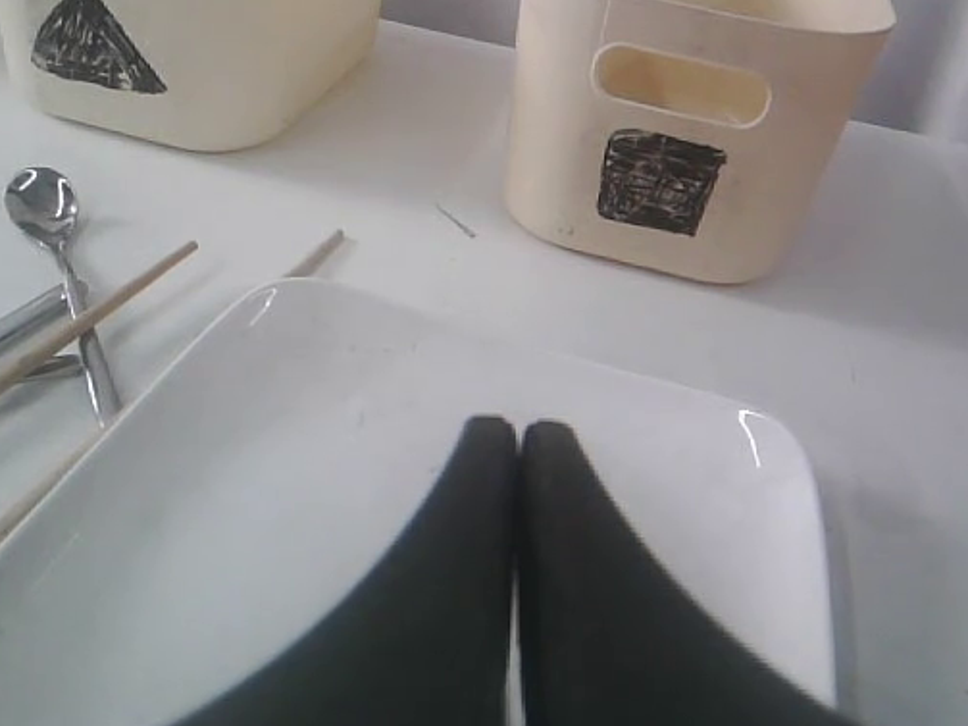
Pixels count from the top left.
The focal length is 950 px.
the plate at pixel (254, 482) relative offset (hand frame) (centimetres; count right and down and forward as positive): [-9, 12, 18]
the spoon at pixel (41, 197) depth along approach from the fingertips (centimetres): 32
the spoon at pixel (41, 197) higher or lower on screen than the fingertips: higher
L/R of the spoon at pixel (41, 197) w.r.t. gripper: left
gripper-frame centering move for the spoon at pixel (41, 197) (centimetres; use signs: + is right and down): [-22, 7]
